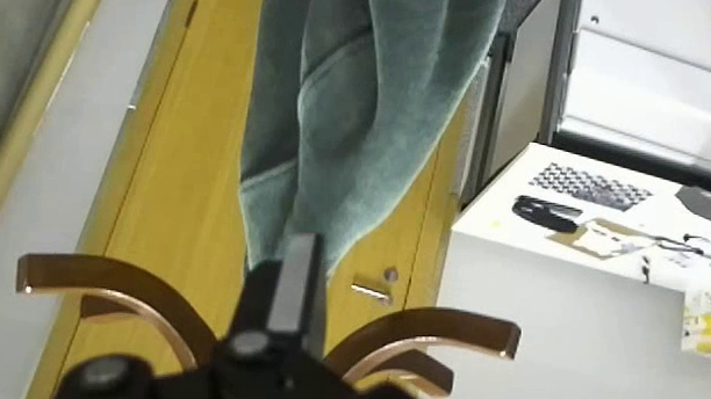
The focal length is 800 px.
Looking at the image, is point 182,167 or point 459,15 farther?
point 182,167

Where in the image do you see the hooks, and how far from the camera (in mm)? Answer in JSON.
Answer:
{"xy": [430, 331], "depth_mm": 413}

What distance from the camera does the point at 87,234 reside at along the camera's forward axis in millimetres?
2447

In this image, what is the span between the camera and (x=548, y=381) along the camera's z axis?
2571 millimetres

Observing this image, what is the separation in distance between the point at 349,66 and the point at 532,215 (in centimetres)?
191.9

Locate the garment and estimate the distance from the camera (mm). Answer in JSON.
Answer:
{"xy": [395, 6], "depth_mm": 274}

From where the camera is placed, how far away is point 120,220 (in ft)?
8.09

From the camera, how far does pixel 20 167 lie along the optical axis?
254.6 centimetres

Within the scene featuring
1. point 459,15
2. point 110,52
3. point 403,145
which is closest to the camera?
point 403,145

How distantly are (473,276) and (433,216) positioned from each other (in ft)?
0.79

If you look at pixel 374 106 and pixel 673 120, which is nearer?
pixel 374 106

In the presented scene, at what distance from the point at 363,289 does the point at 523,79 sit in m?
0.81

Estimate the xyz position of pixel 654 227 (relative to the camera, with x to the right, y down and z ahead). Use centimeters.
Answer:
(81.1, 7.7, 212.9)

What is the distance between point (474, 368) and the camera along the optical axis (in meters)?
2.55

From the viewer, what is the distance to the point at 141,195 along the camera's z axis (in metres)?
2.50

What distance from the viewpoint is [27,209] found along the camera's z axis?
98.80 inches

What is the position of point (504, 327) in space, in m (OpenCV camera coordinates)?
(0.076, 0.064, 0.401)

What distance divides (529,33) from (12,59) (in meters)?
1.61

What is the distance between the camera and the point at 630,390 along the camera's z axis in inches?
102.06
